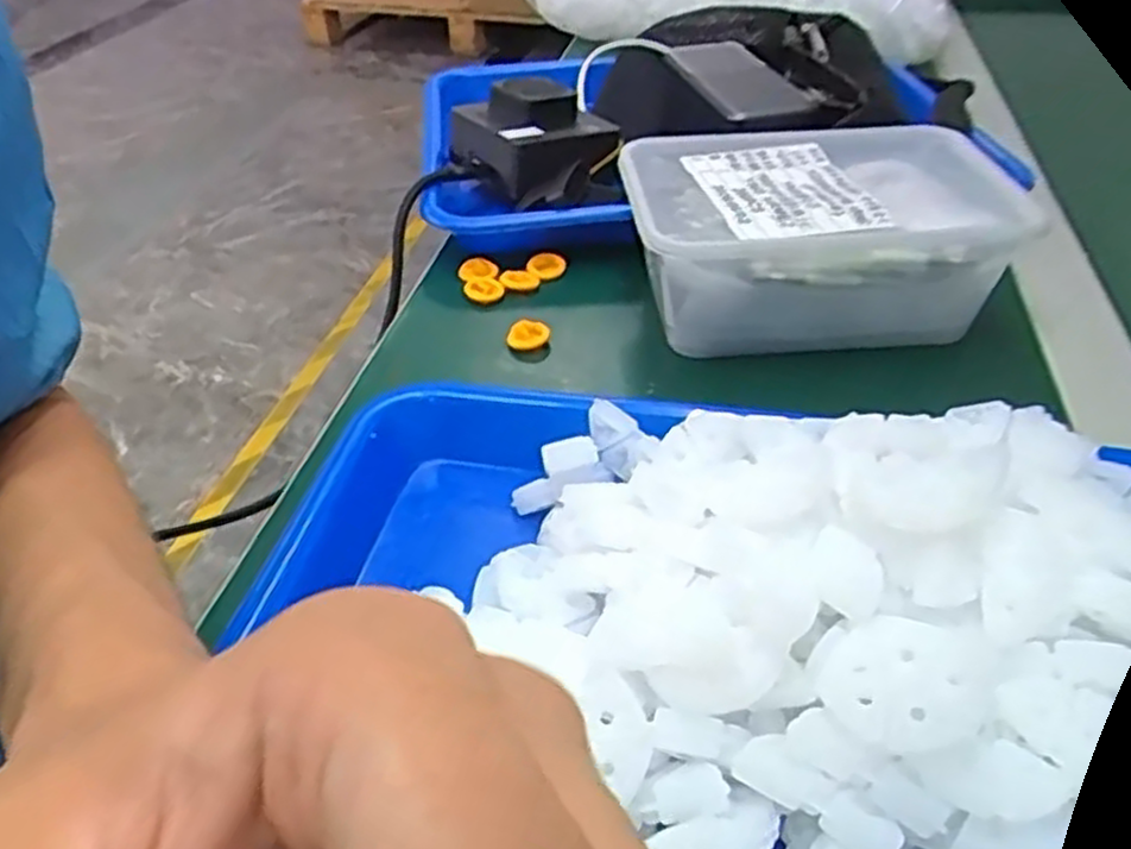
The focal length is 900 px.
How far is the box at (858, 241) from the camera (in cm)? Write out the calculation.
Edges: (639, 239), (1048, 214)
Real span ≈ 19.5 cm
Span in pixels = √((1048 - 639)² + (239 - 214)²) = 410 px
Distance = focal length · real span / span in pixels = 900 · 19.5 / 410 = 42.8 cm
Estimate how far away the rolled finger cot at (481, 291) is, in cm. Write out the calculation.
Edges: (462, 290), (505, 290)
Real span ≈ 2.2 cm
Span in pixels = 505 - 462 = 43 px
Distance = focal length · real span / span in pixels = 900 · 2.2 / 43 = 46.0 cm
